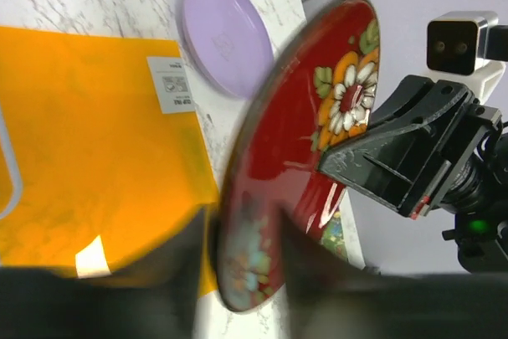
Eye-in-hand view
Query: Please say if the dark red plate at pixel (313, 102) is on the left or right of the tool. Tell me briefly.
Result: Right, that's it.
Query: How far is the large pale lavender round plate at pixel (226, 35) from the end effector fingertips? Answer in a sentence.
Result: The fingertips are 44.8 cm from the large pale lavender round plate at pixel (226, 35).
Query: The dark red plate at pixel (313, 102): how far in front of the fingers, along the direction the hand points? Tell me briefly.
Result: Roughly 4.8 cm.
